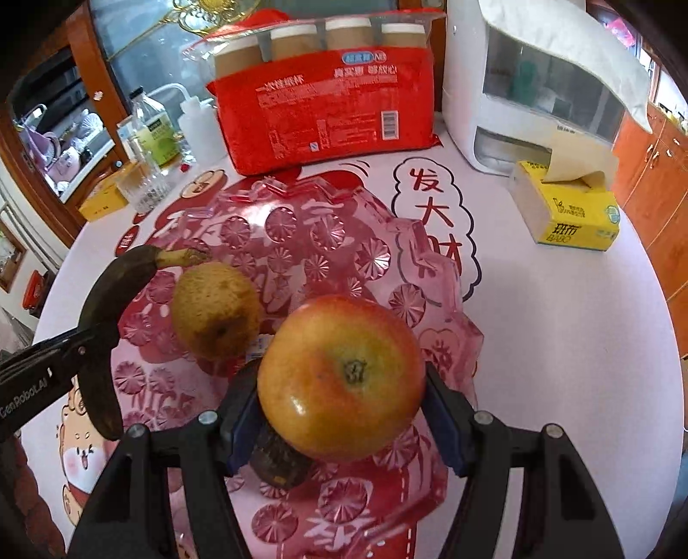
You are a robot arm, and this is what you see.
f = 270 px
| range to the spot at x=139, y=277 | 5 in. |
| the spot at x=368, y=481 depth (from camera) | 4 in. |
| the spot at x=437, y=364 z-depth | 5 in. |
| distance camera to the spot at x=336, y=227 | 8 in. |
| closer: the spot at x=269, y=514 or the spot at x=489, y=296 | The spot at x=269, y=514. |
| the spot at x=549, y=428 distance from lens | 2 in. |
